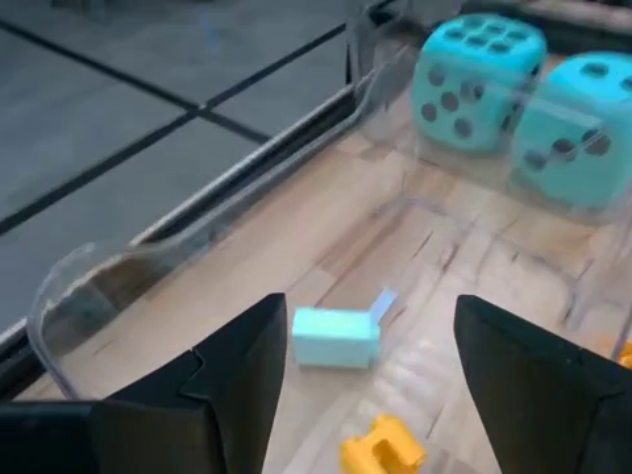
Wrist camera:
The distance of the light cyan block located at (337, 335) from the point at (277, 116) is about 201.5 cm.
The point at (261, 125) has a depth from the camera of 206.2 cm.
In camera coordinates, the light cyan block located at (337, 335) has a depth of 20.7 cm.
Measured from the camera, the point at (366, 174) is 35.0 cm away.
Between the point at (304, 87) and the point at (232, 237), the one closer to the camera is the point at (232, 237).
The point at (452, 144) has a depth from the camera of 35.3 cm.
